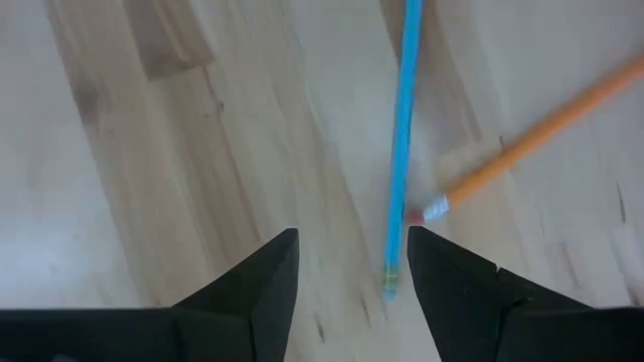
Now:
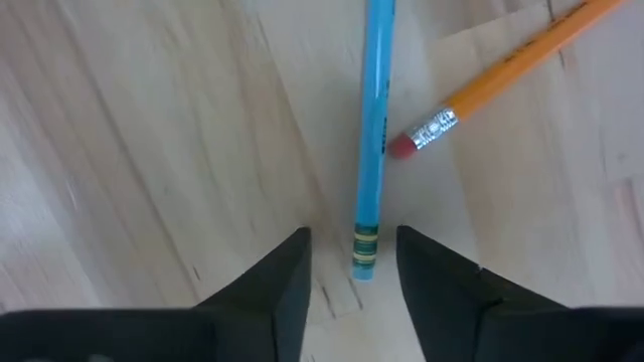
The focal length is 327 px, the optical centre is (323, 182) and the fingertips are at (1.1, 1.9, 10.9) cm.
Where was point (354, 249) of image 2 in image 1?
[384, 283]
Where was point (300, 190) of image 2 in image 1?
[354, 245]
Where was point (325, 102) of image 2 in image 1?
[369, 190]
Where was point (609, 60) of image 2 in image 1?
[538, 173]
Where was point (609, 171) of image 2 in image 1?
[548, 237]
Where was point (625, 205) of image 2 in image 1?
[562, 259]
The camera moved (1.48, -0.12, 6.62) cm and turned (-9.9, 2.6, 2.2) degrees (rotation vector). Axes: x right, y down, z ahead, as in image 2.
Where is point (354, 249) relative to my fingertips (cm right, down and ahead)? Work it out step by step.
Same point in image 1: (384, 283)
Lens distortion: small
Without the rotation = (384, 283) rotated by (9.9, -2.6, -2.2) degrees = (369, 221)
Parallax in y = 221 − 249 = -28 px
Pixels from centre = 221 − 182 = 39 px
Depth = (focal length × move down − pixels from centre × move ahead) ÷ parallax = (327 × (-0.12) − 39 × 6.62) ÷ (-28) = (-39.24 − 258.18) ÷ (-28) = -297.42 ÷ (-28) = 10.6 cm
Right of the camera = (x − centre x) × depth ÷ focal length = (354 − 323) × 10.6 ÷ 327 = 1.0 cm
Down from the camera = (y − centre y) × depth ÷ focal length = (249 − 182) × 10.6 ÷ 327 = 2.2 cm
Offset = (right, down, depth) − fingertips = (1.0, 2.2, 10.6) − (1.1, 1.9, 10.9) = (-0.1, 0.3, -0.3) cm
Would the fingertips close on that exact spot? yes
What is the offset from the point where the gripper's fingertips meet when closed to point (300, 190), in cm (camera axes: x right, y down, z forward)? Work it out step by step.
Same point in image 1: (354, 245)
Lens distortion: small
Without the rotation = (354, 245) rotated by (9.9, -2.6, -2.2) degrees = (340, 187)
Parallax in x = 340 − 300 = 40 px
Pixels from centre = 340 − 323 = 17 px
Depth = (focal length × move right − pixels from centre × move ahead) ÷ parallax = (327 × 1.48 − 17 × 6.62) ÷ 40 = (483.96 − 112.54) ÷ 40 = 371.42 ÷ 40 = 9.3 cm
Right of the camera = (x − centre x) × depth ÷ focal length = (300 − 323) × 9.3 ÷ 327 = -0.7 cm
Down from the camera = (y − centre y) × depth ÷ focal length = (190 − 182) × 9.3 ÷ 327 = 0.2 cm
Offset = (right, down, depth) − fingertips = (-0.7, 0.2, 9.3) − (1.1, 1.9, 10.9) = (-1.8, -1.7, -1.6) cm
Would the fingertips close on that exact spot? no
